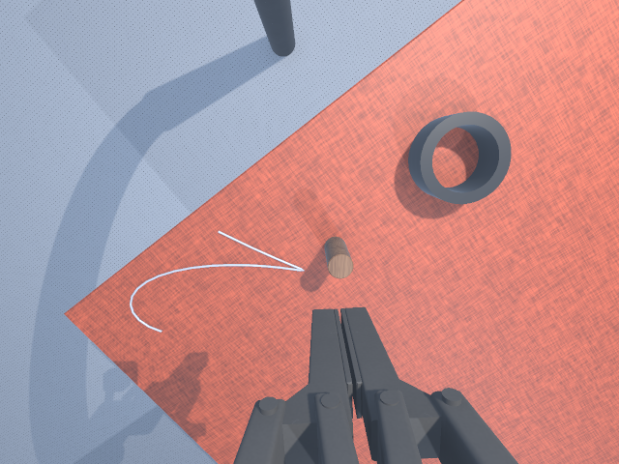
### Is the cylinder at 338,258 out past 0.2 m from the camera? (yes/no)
yes

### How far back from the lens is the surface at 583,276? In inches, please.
about 18.6 in

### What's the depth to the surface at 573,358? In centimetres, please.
about 50.6 cm

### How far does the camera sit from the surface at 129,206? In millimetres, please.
about 1375 mm

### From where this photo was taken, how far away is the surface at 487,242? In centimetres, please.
about 46.0 cm

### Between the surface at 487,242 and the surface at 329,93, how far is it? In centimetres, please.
about 98.8 cm

